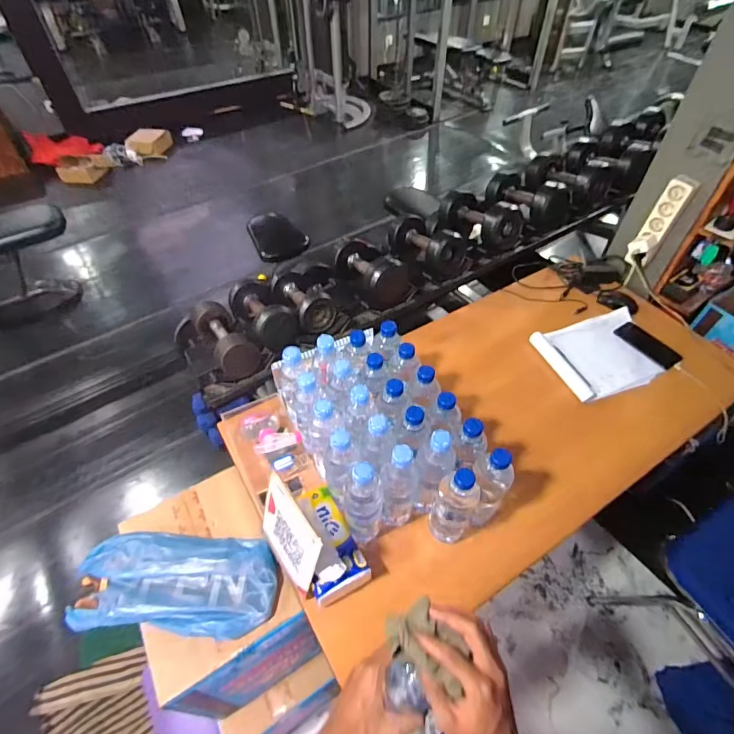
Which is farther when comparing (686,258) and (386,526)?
(686,258)

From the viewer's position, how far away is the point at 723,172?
106.1cm

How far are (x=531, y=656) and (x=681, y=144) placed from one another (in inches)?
62.76

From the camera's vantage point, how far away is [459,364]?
3.633 feet

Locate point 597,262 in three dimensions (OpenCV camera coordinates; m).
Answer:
(0.744, -0.339, 1.365)

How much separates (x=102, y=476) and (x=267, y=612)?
154.4 centimetres

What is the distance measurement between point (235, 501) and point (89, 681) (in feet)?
3.54

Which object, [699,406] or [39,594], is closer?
[699,406]

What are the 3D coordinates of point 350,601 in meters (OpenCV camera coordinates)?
(-0.029, 0.416, 0.752)

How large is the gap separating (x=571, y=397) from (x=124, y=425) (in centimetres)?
204.7

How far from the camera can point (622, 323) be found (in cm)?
122.2

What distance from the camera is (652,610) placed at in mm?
1548

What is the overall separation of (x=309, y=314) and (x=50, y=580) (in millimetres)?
1605

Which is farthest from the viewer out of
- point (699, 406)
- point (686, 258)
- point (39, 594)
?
point (39, 594)

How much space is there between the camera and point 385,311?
1.19 metres

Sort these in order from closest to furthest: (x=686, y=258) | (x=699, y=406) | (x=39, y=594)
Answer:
1. (x=699, y=406)
2. (x=686, y=258)
3. (x=39, y=594)

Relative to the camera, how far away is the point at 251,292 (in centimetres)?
115.0

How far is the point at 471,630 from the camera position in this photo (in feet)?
1.48

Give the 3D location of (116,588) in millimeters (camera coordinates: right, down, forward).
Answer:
(-457, 405, 771)

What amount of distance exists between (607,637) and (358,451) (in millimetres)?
1321

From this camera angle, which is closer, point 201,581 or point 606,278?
point 201,581

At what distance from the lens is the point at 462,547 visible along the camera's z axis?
2.647ft

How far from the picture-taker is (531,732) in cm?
127.7
